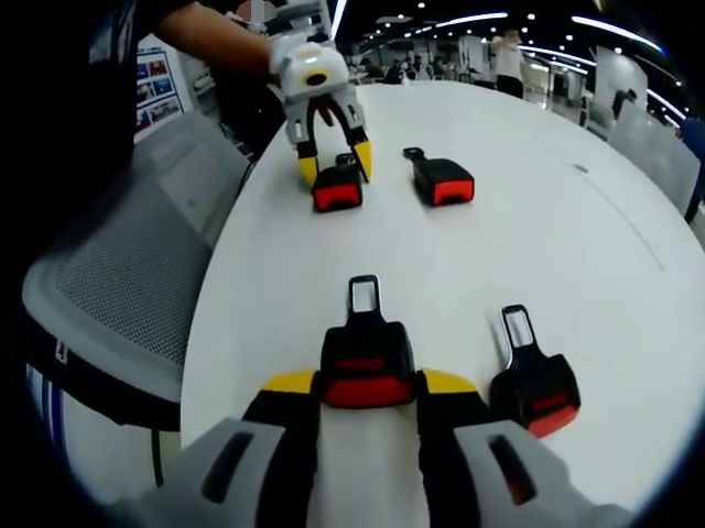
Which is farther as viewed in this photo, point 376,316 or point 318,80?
point 318,80

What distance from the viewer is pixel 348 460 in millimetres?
98

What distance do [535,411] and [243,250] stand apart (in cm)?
27.9

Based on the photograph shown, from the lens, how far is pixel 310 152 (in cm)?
24.6

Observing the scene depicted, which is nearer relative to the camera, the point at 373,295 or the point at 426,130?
the point at 373,295

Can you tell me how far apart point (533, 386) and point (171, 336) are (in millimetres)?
293

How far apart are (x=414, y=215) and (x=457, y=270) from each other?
0.076 meters

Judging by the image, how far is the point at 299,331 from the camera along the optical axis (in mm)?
158

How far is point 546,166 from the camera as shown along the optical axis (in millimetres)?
262

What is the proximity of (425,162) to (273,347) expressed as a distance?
23.9 cm

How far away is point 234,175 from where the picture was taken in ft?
1.172

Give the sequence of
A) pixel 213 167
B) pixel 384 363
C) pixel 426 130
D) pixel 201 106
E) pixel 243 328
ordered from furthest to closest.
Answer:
pixel 201 106 → pixel 426 130 → pixel 213 167 → pixel 243 328 → pixel 384 363

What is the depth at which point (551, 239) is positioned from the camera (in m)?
0.171

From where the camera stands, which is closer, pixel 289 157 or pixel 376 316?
pixel 376 316

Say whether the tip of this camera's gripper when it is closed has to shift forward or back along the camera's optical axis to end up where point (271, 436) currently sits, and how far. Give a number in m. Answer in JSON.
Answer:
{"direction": "back", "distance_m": 0.073}

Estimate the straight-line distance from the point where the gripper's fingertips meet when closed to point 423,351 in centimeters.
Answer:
3.8

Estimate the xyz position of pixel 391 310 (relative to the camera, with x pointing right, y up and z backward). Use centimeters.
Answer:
(2.1, -2.9, -15.8)

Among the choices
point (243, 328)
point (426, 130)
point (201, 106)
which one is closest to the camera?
point (243, 328)

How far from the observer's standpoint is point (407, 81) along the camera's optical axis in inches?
38.12

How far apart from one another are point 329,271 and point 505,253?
150 mm

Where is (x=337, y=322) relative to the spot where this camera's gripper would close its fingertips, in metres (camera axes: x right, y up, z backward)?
(-0.020, 0.024, -0.032)

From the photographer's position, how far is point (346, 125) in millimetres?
244

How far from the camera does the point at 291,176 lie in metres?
0.326

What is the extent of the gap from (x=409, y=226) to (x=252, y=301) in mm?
155

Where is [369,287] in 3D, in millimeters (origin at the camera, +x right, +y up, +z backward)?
(7, -14, -172)

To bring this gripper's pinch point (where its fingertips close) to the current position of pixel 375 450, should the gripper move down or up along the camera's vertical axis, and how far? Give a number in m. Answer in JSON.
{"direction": "down", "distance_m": 0.039}

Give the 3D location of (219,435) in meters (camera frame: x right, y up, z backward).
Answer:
(-0.043, -0.050, -0.047)
